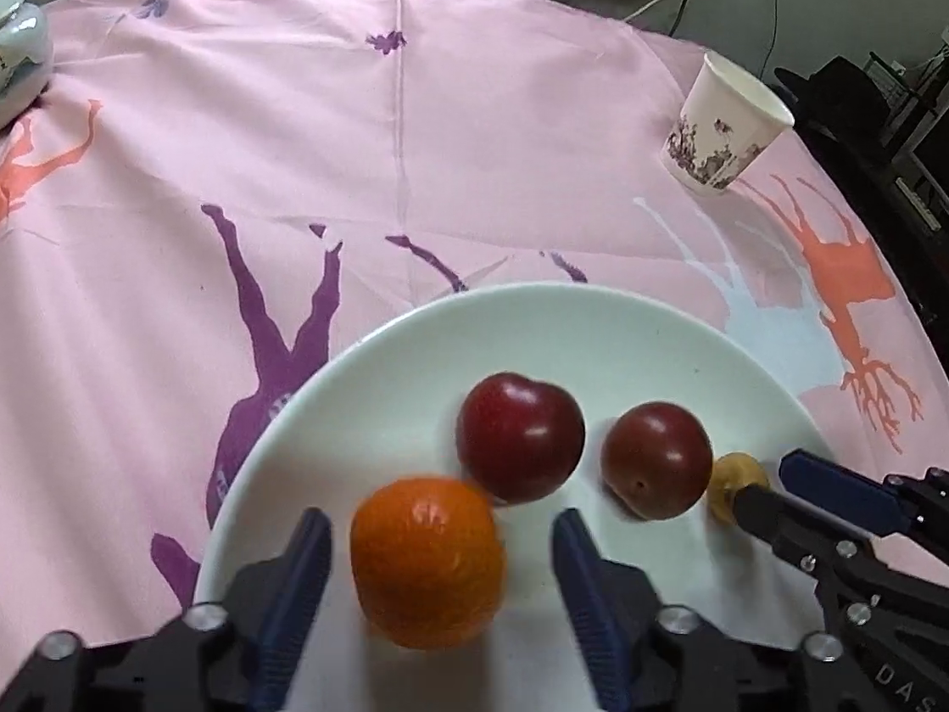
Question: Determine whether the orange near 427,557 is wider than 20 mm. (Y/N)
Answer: Y

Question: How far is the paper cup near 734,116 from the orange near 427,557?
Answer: ~303 mm

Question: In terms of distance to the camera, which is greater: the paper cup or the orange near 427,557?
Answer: My answer is the paper cup.

